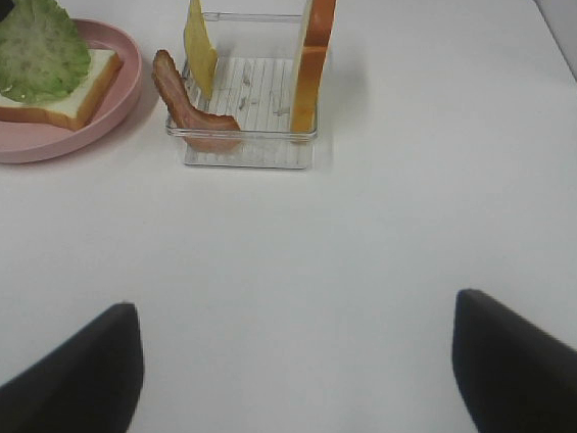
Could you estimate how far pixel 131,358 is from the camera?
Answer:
112 millimetres
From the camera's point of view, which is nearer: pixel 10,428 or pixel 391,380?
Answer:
pixel 10,428
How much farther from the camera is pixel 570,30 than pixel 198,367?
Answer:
213 millimetres
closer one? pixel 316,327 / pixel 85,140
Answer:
pixel 316,327
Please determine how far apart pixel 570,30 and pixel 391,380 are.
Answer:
460 millimetres
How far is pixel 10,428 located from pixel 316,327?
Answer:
317 millimetres
